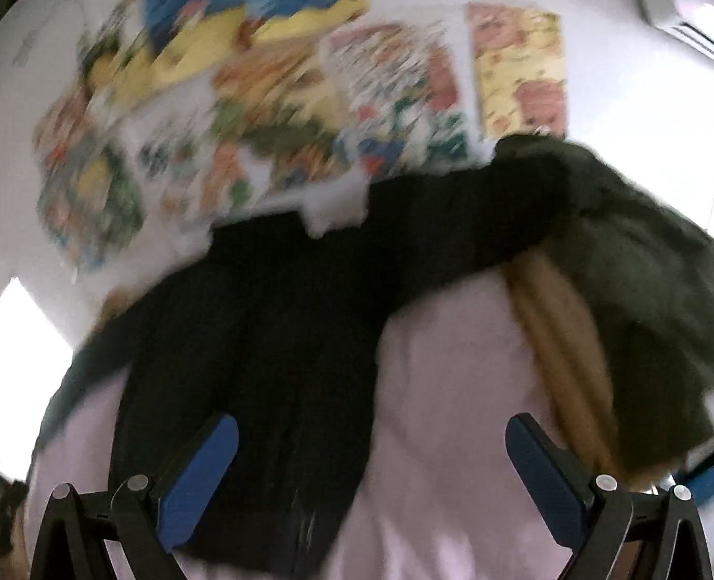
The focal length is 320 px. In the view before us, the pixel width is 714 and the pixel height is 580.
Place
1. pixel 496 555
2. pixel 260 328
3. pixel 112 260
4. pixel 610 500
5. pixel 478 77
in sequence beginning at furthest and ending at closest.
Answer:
pixel 112 260 > pixel 478 77 > pixel 260 328 > pixel 496 555 > pixel 610 500

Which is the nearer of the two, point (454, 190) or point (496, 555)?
point (496, 555)

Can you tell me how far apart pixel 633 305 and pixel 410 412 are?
291 mm

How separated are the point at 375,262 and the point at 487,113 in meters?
0.505

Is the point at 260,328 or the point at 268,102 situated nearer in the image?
the point at 260,328

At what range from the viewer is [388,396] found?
1.289 ft

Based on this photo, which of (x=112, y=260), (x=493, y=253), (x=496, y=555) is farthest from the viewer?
(x=112, y=260)

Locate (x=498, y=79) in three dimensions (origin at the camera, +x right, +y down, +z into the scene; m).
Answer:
(0.329, -0.521, 0.587)

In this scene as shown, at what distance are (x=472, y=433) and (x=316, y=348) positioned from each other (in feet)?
0.827

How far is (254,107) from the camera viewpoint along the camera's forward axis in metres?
0.619

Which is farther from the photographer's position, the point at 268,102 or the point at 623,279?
the point at 268,102

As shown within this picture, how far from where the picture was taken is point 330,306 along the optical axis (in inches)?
20.37

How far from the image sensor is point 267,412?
380mm

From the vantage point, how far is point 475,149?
710 mm

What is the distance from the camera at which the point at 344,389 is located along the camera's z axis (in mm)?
404

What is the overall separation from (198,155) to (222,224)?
0.211 m

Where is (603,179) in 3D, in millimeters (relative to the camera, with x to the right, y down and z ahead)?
(377, -185, 363)

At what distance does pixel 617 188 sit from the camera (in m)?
0.354

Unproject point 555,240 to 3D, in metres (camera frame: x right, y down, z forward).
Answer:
(0.265, -0.073, 0.366)

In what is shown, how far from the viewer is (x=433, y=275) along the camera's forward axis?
0.450m

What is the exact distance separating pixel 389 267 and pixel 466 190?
167 mm

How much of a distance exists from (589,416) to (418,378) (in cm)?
22.3

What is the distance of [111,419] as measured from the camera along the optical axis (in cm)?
42.3
